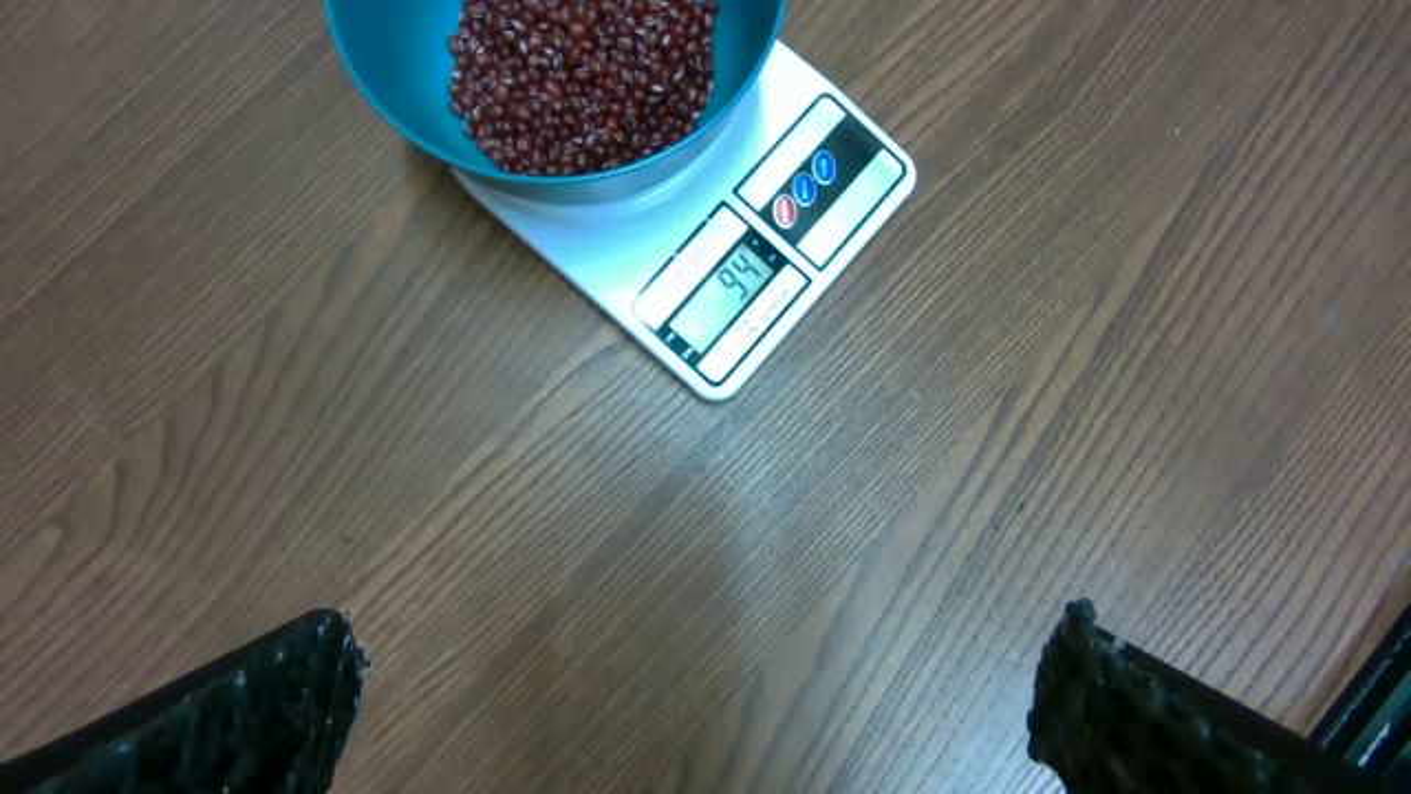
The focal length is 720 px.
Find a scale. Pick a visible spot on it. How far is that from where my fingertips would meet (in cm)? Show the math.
Where the fingertips would meet: pixel (701, 653), depth ≈ 9.5 cm
Scale: pixel (702, 256), depth ≈ 32.7 cm
Ahead = object depth - fingertip depth = 32.7 - 9.5 = 23.2 cm
Right of the fingertips ≈ -0.2 cm
Down from the fingertips ≈ -9.9 cm
Distance = √(ahead² + right² + down²) = √(23.2² + (-0.2)² + (-9.9)²) = 25.2 cm
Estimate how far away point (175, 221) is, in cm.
34.3
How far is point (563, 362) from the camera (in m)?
0.34
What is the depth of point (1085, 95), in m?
0.36
